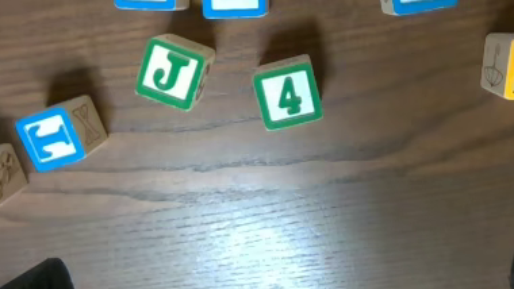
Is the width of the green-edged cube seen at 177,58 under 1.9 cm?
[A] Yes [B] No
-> B
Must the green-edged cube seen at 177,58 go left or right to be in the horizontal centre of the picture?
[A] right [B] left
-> A
